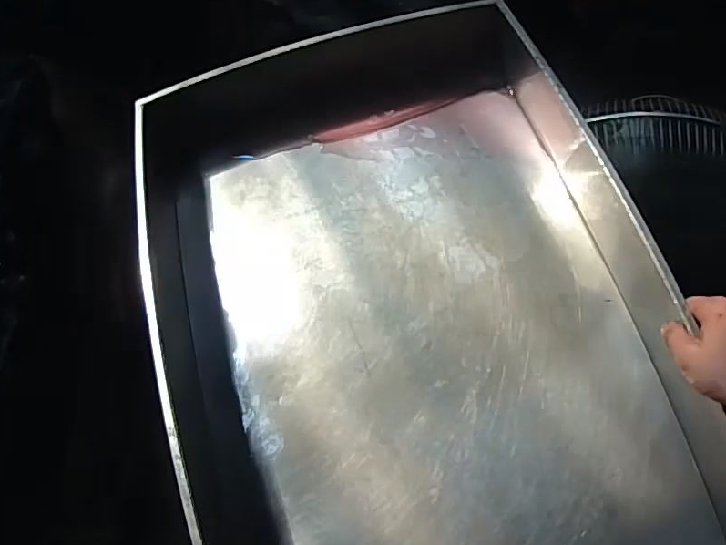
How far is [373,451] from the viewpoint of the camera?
1.698ft

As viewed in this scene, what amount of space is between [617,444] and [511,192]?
30.1cm

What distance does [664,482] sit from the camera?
440 mm

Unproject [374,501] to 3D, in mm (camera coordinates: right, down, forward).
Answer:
(6, 213, 495)

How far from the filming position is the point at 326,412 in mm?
543

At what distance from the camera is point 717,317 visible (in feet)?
1.219

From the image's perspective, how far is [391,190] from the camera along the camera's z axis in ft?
2.071

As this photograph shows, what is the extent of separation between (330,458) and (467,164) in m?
0.360

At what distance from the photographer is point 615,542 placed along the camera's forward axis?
1.405ft

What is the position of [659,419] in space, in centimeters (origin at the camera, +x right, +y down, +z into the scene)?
(28.0, 13.8, 46.9)

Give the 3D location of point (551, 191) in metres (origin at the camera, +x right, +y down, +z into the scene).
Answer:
(0.211, -0.095, 0.610)

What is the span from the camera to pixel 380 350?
0.556 meters

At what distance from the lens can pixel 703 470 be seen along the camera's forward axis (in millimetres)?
427

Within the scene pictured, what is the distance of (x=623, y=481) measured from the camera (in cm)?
45.2
